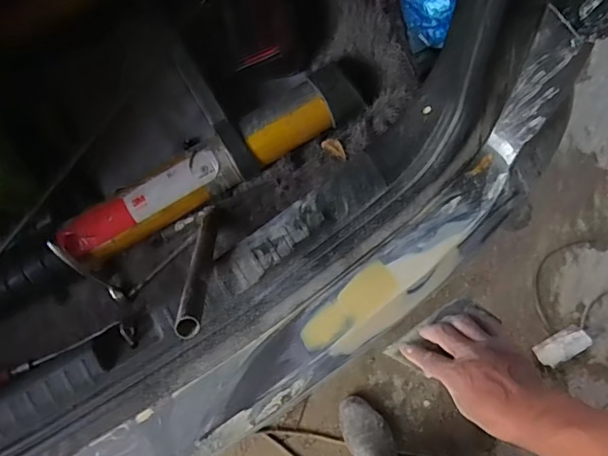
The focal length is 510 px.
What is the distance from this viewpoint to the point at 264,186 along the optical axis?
2.524ft

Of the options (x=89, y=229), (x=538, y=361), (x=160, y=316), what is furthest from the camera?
(x=538, y=361)

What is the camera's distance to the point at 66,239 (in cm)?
72.4

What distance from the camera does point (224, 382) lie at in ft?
2.13

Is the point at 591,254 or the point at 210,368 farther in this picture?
the point at 591,254

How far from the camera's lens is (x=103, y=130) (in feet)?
2.59

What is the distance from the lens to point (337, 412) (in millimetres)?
1232

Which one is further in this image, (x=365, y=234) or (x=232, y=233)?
(x=232, y=233)

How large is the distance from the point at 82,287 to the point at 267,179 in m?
0.32

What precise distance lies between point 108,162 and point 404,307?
499 millimetres

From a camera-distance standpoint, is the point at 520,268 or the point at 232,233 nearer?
the point at 232,233

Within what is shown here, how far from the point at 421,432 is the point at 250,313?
80.4 centimetres

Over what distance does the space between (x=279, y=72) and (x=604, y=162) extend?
3.315 feet

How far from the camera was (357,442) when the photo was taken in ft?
3.91

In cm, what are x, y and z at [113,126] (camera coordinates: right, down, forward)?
(-29.5, -15.7, 79.1)

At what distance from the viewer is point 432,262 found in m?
0.68

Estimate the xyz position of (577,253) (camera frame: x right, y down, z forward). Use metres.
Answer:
(0.697, 0.065, 1.304)

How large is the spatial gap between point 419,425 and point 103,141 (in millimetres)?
960

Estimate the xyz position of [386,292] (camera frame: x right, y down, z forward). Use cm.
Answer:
(11.4, 8.9, 70.8)

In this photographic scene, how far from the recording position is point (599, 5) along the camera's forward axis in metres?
0.47

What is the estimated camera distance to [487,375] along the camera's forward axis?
0.55m

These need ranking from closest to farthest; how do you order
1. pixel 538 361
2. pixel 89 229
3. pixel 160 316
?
pixel 160 316, pixel 89 229, pixel 538 361

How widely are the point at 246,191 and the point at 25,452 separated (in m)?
0.45
